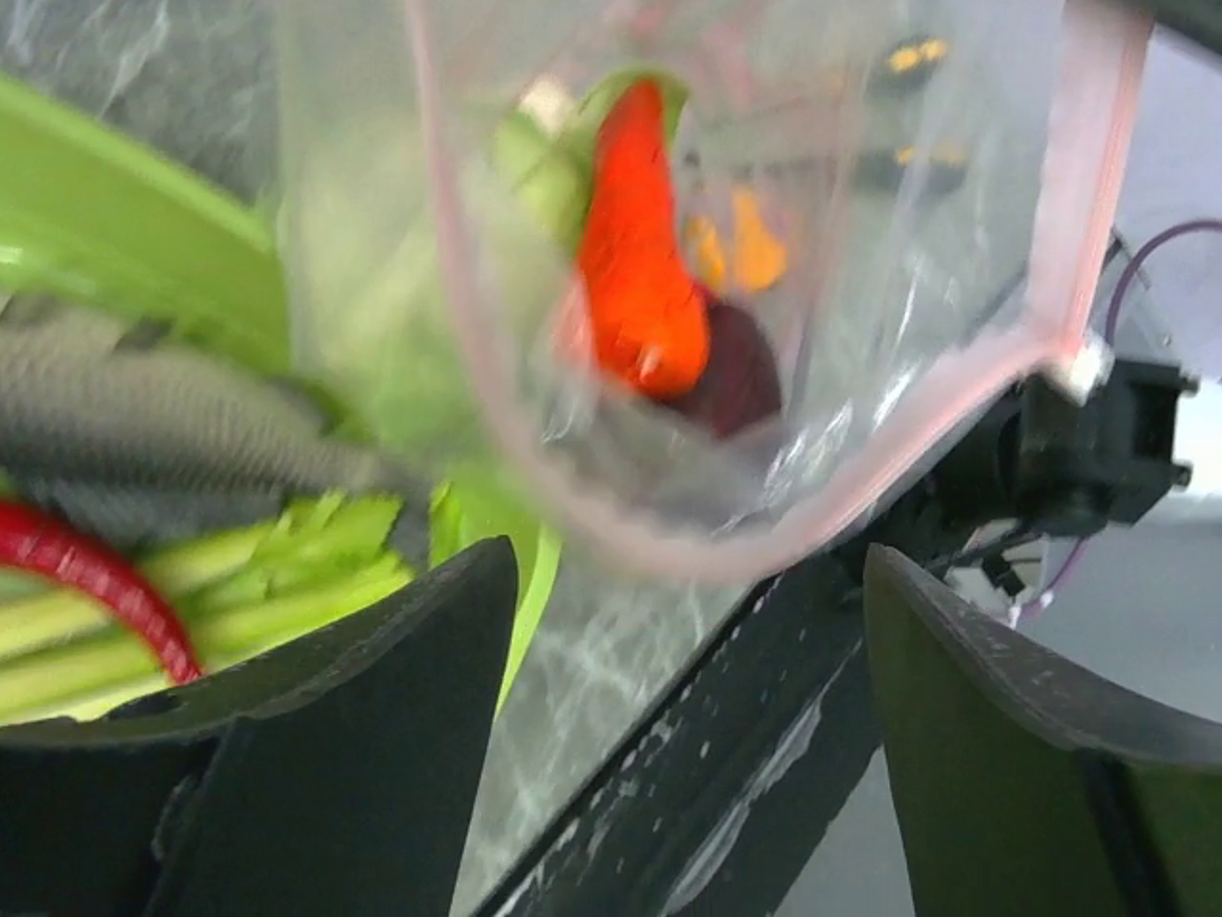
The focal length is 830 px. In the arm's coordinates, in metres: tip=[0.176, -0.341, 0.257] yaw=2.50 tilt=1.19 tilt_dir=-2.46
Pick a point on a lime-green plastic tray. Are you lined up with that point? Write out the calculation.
Lime-green plastic tray: pixel (60, 211)
Going straight down, the gripper lands at: (410, 612)
Offset right in the image ≈ -0.134 m
Offset up in the image ≈ 0.127 m
Image right, in the arm's axes = (cos(yaw), sin(yaw)) = (cos(2.50), sin(2.50)) = (-0.801, 0.598)
Image up, in the arm's axes = (-sin(yaw), cos(yaw)) = (-0.598, -0.801)
Move = offset right × image right + offset up × image up = -0.134 × (-0.801, 0.598) + 0.127 × (-0.598, -0.801) = (0.031, -0.182) m
Goal = tip + move = (0.176, -0.341) + (0.031, -0.182) = (0.207, -0.523) m
Length of the move = √(0.031² + (-0.182)²) = 0.185 m
Lined up (within 0.02 m)? 0.185 ≥ 0.02, so no
